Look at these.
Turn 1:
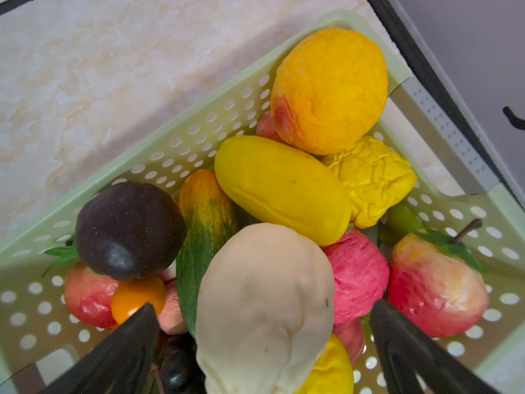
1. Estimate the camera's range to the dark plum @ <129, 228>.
0.125 meters
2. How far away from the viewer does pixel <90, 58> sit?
0.234 meters
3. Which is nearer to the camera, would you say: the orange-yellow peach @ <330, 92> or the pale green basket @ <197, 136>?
The orange-yellow peach
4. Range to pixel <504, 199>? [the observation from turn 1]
0.126 meters
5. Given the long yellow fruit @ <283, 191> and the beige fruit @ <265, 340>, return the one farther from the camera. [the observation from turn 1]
The long yellow fruit
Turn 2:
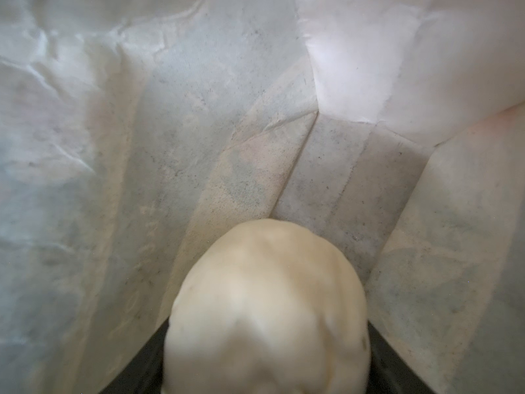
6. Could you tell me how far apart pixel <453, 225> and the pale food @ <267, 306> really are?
0.133 meters
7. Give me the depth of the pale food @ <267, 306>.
0.063 meters
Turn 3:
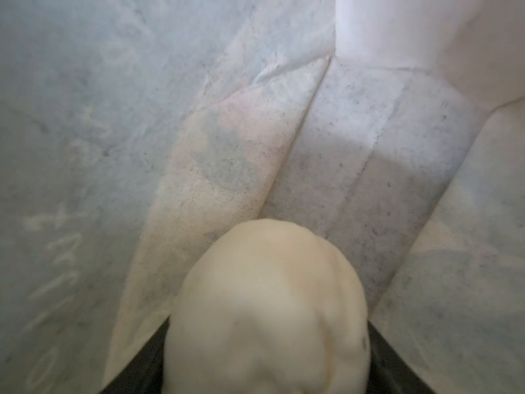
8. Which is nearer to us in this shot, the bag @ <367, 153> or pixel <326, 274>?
Pixel <326, 274>
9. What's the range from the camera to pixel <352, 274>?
0.081 meters
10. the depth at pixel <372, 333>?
0.073 meters
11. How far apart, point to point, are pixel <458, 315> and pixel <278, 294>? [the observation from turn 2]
0.114 meters
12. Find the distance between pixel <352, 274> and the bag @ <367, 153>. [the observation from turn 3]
0.087 meters
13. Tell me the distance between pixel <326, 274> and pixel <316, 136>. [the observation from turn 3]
0.096 meters
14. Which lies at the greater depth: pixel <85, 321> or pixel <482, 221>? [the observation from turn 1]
Pixel <85, 321>
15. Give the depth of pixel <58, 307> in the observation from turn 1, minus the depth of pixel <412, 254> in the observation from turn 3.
0.029 meters
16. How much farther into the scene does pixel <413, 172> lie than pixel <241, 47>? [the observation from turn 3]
0.058 meters
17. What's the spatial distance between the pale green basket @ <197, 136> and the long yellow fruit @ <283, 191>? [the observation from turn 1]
0.075 meters
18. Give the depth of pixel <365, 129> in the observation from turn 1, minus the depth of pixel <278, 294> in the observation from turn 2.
0.072 meters
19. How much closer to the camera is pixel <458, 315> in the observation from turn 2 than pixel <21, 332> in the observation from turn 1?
0.022 meters
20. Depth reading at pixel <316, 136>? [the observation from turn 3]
0.146 meters
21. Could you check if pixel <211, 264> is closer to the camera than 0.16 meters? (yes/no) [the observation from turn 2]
Yes
